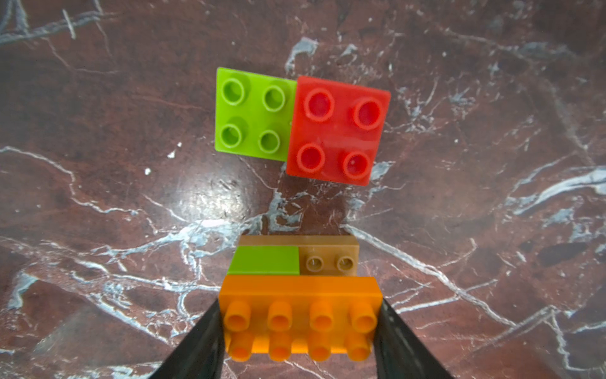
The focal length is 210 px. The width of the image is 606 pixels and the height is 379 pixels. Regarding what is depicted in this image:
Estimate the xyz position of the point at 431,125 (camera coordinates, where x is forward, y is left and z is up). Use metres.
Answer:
(0.103, -0.065, 0.027)

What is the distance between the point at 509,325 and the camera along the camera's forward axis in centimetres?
14.6

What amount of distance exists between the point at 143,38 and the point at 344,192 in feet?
0.36

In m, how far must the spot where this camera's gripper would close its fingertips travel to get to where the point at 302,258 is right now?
0.02

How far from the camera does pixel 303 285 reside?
83mm

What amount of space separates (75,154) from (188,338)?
0.326 feet

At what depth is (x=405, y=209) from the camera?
0.383ft

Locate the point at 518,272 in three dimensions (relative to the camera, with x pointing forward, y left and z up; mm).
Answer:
(132, -138, -50)

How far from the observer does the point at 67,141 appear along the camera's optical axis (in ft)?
0.33

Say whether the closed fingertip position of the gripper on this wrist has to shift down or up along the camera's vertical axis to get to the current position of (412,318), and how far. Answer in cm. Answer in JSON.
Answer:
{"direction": "down", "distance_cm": 3.2}

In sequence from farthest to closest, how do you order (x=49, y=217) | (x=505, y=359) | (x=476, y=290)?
(x=505, y=359)
(x=476, y=290)
(x=49, y=217)

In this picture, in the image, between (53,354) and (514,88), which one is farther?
(53,354)

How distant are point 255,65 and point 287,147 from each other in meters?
0.04

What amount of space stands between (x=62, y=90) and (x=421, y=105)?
0.533 ft

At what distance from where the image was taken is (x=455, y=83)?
0.321 ft

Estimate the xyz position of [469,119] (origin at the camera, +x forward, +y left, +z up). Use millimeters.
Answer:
(103, -83, 30)

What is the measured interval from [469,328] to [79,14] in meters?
0.27

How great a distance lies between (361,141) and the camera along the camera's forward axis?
0.08 meters

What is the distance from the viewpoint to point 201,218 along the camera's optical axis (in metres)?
0.12

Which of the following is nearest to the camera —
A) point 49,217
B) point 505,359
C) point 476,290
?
point 49,217

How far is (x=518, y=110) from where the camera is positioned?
10.2 cm

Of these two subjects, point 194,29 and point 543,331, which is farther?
point 543,331

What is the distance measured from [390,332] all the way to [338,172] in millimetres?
55

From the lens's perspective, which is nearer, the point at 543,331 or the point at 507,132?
the point at 507,132

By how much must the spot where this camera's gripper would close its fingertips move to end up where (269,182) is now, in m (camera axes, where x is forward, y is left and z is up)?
(0.015, 0.015, 0.052)

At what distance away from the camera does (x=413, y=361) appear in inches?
2.42

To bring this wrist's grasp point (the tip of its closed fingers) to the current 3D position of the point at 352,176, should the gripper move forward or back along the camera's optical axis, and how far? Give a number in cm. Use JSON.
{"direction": "back", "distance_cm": 2.1}
